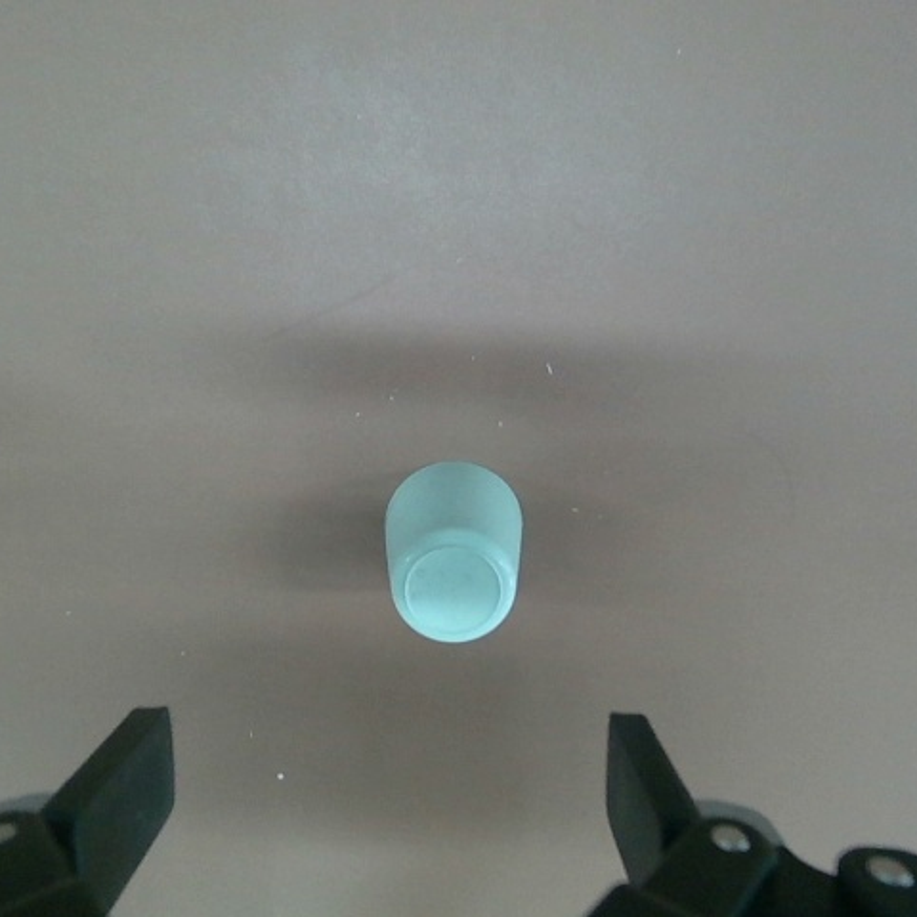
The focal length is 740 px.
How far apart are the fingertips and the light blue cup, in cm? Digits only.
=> 18.4
